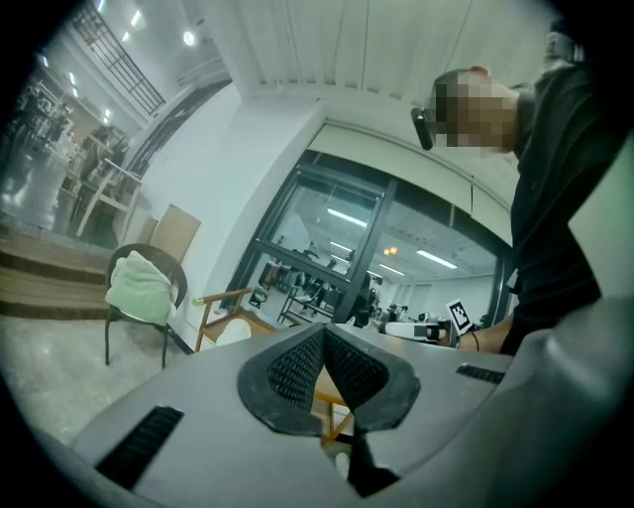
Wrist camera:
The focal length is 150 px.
true distance the point at (315, 226) to the point at (192, 208): 1106 millimeters.
the point at (247, 323) vs the point at (311, 269) farther: The point at (311, 269).
the point at (239, 314) z distance from camera: 685 millimeters.
nearer to lens (the point at (315, 226) / the point at (271, 254)): The point at (271, 254).
the point at (192, 208) camera depth: 1019 millimeters.
depth of the point at (293, 154): 1178 millimeters.
